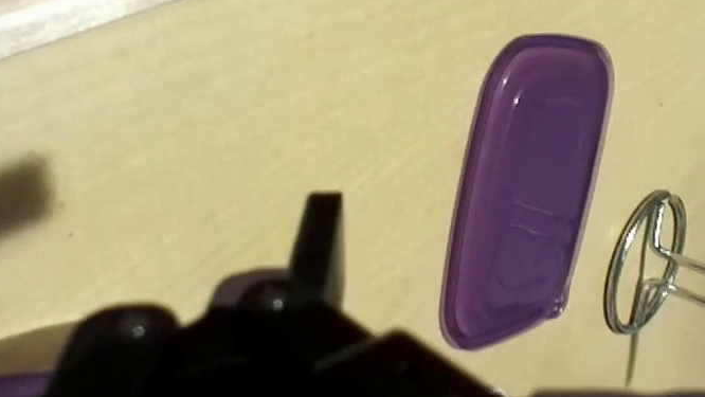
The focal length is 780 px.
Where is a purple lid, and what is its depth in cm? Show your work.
Pixel: (539, 125)
Edge pixels: (490, 344), (559, 36)
Size in the image = √((559 − 490)² + (344 − 36)²) = 316 px
Physical size ≈ 21.1 cm
Distance from the camera = focal length × physical size / size in the image = 780 × 21.1 / 316 = 52.1 cm
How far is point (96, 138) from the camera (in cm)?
29.5
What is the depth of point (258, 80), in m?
0.343
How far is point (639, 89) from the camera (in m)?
0.625
